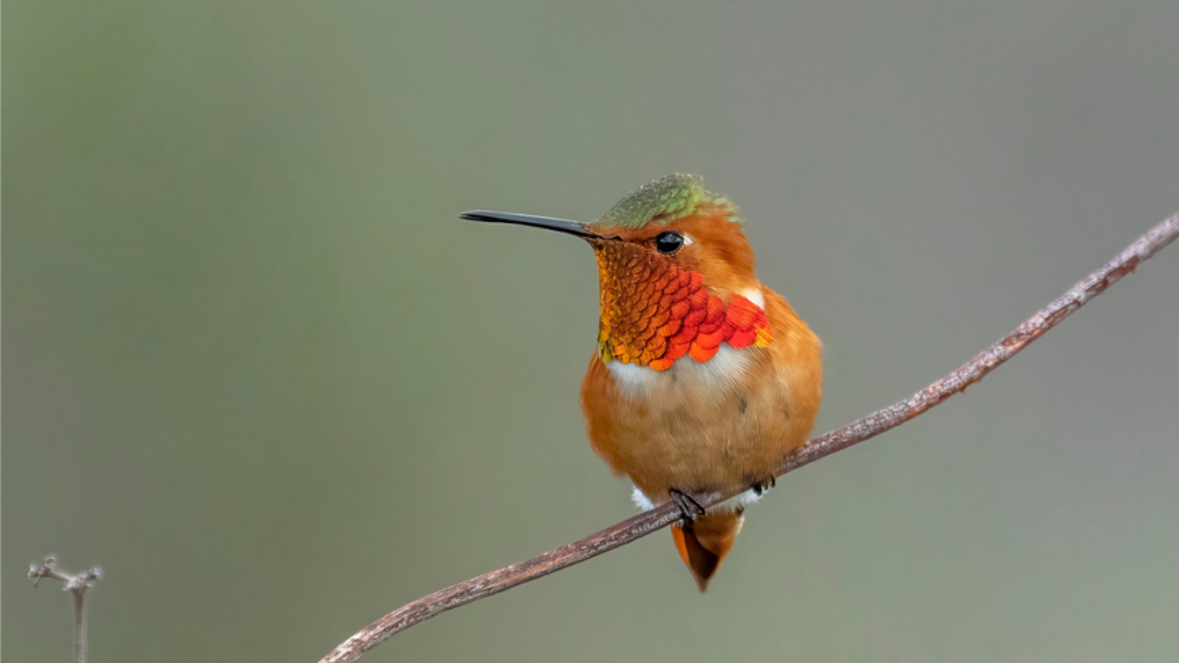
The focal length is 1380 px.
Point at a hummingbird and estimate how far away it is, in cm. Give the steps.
Position in the image: (691, 360)
Endpoints: (646, 186), (715, 571)
Span in the image = √((715 - 646)² + (571 - 186)²) = 391 px
True span ≈ 4.6 cm
Distance from the camera = focal length · true span / span in the image = 1380 · 4.6 / 391 = 16.2 cm
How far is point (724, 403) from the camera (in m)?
0.162
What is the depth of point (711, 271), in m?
0.158
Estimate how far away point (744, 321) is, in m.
0.163
